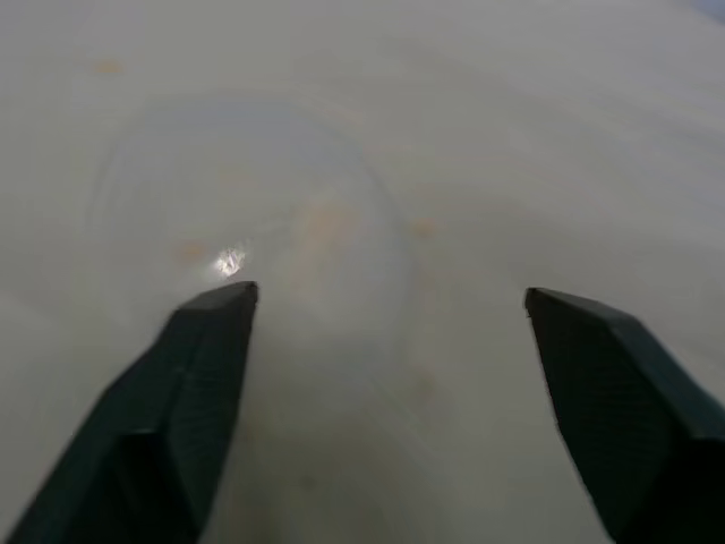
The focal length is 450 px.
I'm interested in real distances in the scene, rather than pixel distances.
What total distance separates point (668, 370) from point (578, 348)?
0.055 feet

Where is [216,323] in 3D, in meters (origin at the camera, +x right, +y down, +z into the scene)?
(-0.024, 0.008, 0.074)

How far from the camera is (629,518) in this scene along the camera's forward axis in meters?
0.07

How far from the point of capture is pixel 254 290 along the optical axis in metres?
0.10

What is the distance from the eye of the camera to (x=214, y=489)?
0.231 ft

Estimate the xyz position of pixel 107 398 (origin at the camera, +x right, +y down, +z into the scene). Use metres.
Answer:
(-0.035, 0.017, 0.060)

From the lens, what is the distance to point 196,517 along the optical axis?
2.54 inches

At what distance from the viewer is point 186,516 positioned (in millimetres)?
64

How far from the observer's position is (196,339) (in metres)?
0.07

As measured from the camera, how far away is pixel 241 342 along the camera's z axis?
0.09 m

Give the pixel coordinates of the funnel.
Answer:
(244, 217)

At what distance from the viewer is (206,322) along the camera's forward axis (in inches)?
2.84
